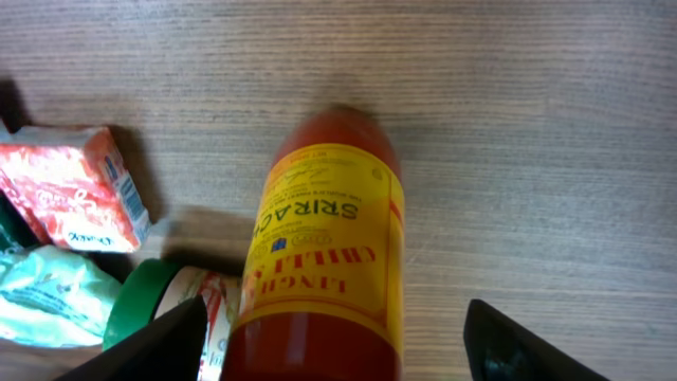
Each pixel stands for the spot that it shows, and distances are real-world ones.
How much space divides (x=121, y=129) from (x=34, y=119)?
0.050 m

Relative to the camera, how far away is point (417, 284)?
0.241 m

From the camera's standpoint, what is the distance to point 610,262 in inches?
8.57

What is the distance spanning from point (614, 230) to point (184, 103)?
25.7cm

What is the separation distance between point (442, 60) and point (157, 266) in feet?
0.689

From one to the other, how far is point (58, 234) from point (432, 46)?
234mm

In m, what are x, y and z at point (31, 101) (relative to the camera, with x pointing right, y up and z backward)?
(-0.165, 0.048, -0.184)

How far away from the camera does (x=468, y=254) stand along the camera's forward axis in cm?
22.2

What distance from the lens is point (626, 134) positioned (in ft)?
0.563

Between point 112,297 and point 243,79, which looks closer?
point 243,79

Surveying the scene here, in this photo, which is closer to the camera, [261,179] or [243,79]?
[243,79]

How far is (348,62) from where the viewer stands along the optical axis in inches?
6.38

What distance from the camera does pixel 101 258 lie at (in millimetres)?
247

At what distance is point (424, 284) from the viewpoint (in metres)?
0.240

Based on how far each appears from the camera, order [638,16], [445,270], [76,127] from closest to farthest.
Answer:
1. [638,16]
2. [76,127]
3. [445,270]

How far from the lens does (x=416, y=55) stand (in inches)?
6.23

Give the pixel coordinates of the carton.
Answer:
(73, 201)

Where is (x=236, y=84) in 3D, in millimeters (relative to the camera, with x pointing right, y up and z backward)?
(-49, 53, -172)

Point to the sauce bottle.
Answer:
(322,264)
